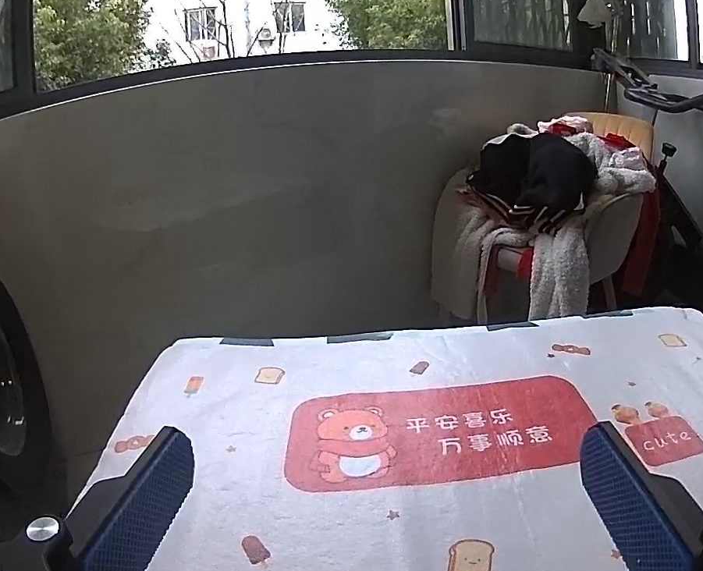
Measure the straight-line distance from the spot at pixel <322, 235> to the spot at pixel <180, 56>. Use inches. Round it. Around 27 inches
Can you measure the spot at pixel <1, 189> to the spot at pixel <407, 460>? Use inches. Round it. Around 44 inches
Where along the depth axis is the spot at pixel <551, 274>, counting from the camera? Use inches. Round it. Around 45 inches
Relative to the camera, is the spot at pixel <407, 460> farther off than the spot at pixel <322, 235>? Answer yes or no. No
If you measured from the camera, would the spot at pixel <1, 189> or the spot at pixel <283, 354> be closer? The spot at pixel <283, 354>
